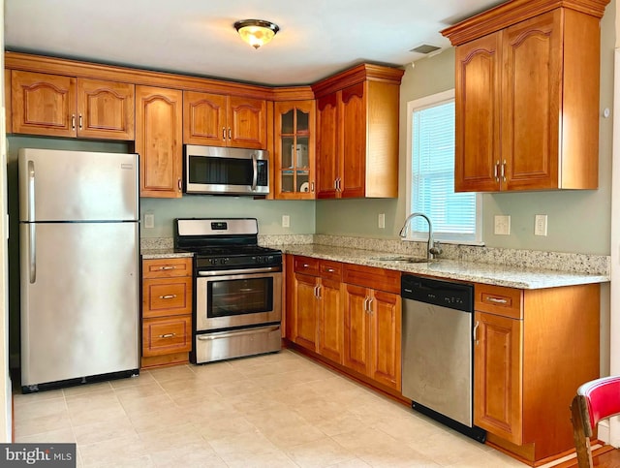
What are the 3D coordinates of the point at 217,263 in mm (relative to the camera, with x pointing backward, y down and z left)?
(-4164, 235, 747)

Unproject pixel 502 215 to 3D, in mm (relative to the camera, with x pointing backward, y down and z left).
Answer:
(-3268, -117, -1219)

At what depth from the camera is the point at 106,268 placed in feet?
12.1

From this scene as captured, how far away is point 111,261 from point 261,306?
1.31 meters

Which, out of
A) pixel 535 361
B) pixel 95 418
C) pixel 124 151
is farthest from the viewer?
pixel 124 151

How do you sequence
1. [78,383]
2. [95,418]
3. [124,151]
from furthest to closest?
[124,151] > [78,383] > [95,418]

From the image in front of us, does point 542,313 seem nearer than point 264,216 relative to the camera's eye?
Yes

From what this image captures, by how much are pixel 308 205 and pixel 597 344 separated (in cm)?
311

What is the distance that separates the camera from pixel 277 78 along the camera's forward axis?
4523 mm

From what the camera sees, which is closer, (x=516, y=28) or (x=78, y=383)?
(x=516, y=28)

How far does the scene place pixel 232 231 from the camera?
15.8 feet

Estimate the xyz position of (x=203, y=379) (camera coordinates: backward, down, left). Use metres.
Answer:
(-3.81, 1.07, 0.78)

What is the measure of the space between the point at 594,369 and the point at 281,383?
2010mm

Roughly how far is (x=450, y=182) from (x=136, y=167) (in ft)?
7.52

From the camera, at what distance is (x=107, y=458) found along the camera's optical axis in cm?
258

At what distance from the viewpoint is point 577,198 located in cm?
283

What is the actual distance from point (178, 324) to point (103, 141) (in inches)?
64.0

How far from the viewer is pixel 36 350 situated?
3.49 meters

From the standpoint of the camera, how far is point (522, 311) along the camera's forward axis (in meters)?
2.44

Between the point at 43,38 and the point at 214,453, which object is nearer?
the point at 214,453

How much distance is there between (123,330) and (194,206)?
4.48 ft

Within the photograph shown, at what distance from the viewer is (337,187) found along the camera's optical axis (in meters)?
4.41

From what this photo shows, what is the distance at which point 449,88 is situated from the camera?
3672mm
